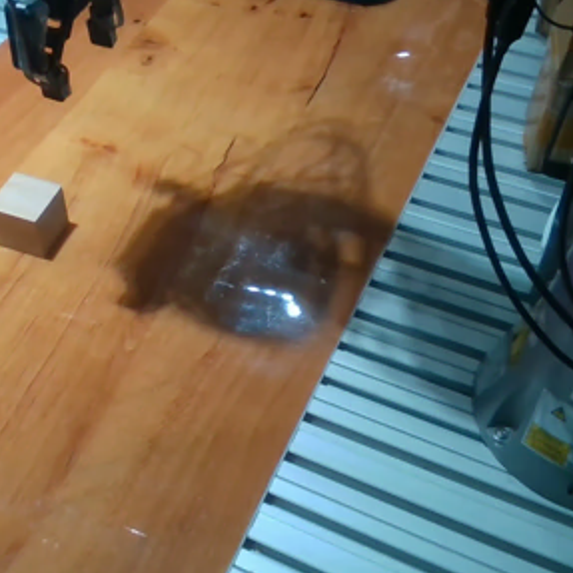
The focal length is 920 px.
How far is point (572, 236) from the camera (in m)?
0.703
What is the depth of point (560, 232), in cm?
72.1
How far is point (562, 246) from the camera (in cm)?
70.9
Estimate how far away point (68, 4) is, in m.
0.766
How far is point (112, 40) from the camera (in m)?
0.866
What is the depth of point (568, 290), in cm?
69.0
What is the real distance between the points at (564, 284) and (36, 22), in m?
0.460
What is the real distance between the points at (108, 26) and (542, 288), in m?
0.448
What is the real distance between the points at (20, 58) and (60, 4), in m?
0.056
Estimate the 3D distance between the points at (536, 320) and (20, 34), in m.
0.472
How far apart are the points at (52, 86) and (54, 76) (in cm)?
0.9
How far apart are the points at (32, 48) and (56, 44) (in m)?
0.031
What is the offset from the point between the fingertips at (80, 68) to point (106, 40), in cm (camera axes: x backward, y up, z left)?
-2.1, 3.1, -2.2
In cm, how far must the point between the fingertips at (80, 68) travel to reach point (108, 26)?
4.8
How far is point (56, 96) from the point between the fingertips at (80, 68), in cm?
5.1
